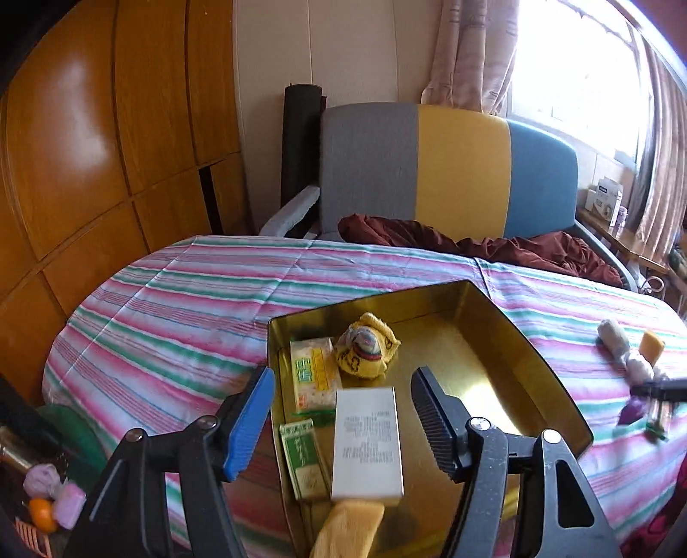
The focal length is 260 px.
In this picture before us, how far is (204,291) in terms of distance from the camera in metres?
0.443

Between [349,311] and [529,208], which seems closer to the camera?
[349,311]

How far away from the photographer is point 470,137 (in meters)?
0.754

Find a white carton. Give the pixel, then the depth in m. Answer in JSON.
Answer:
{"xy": [367, 442], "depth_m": 0.178}

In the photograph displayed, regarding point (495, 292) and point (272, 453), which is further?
point (495, 292)

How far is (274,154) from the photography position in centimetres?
114.5

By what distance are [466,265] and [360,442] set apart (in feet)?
1.343

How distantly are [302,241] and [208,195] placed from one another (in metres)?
0.709

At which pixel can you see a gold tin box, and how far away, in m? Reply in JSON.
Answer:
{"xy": [554, 382], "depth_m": 0.203}

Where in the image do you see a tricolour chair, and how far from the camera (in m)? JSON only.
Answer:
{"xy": [447, 172], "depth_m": 0.835}

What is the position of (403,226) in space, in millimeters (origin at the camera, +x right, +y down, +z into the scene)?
(153, -185, 624)

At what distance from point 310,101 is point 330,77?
0.182 metres

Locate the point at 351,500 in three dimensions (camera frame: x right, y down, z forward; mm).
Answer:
(6, 133, 140)

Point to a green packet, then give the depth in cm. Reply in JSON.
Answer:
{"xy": [303, 455], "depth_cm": 19.1}

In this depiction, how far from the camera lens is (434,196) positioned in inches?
34.94

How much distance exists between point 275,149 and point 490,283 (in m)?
1.171

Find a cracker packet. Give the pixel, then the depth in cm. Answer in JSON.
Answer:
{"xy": [314, 371], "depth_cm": 27.4}

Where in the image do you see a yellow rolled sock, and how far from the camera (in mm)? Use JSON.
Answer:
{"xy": [367, 350], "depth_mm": 265}

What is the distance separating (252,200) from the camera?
1314 mm

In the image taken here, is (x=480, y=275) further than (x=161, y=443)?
Yes

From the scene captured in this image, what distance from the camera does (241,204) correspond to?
123.5 centimetres

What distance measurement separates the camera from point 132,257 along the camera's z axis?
64.6 cm

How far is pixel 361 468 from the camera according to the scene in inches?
6.35
